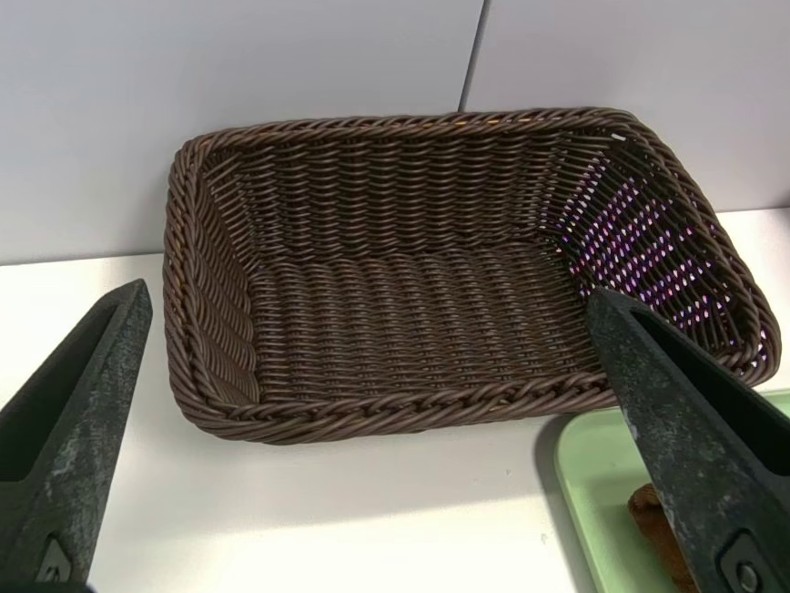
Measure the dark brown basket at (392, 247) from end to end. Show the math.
Real span ≈ 29.6 cm
Edge pixels: (163, 293), (731, 245)
Span in the image = √((731 - 163)² + (293 - 245)²) = 570 px
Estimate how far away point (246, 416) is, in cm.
25.4
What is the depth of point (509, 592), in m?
0.30
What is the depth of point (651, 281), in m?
0.35
